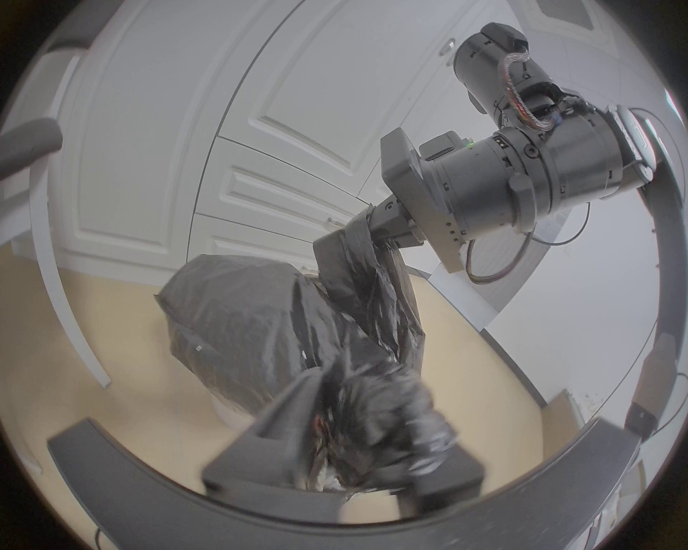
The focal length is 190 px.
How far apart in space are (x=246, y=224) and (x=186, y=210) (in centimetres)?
15.3

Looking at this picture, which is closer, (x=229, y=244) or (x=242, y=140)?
(x=242, y=140)

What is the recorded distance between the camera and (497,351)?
1490mm

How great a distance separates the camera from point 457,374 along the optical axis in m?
0.886

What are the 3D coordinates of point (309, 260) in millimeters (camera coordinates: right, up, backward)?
(-114, 51, -611)

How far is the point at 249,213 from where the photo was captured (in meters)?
0.424

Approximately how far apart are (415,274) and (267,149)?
211.7 centimetres

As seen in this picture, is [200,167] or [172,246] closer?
[200,167]

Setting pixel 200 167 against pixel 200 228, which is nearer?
pixel 200 167

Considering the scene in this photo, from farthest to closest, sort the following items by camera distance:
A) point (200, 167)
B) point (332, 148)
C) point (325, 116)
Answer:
point (332, 148), point (325, 116), point (200, 167)

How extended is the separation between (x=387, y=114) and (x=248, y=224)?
1.560 feet

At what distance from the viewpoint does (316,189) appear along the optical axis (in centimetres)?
46.4

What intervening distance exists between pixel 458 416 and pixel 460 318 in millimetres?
1416

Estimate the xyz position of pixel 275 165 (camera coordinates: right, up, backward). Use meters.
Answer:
(-0.157, 0.257, -0.377)

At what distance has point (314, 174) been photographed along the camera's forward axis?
433 mm

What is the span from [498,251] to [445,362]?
571.5 centimetres

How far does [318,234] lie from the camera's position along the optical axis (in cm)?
55.7

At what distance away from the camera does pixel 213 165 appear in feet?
1.026

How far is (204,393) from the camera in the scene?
0.978ft

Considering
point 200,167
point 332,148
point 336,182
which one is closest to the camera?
point 200,167

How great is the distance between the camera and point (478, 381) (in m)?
0.921

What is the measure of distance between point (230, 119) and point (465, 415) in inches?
51.15

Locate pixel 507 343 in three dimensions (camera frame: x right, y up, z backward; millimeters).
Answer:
(1676, -696, -1437)
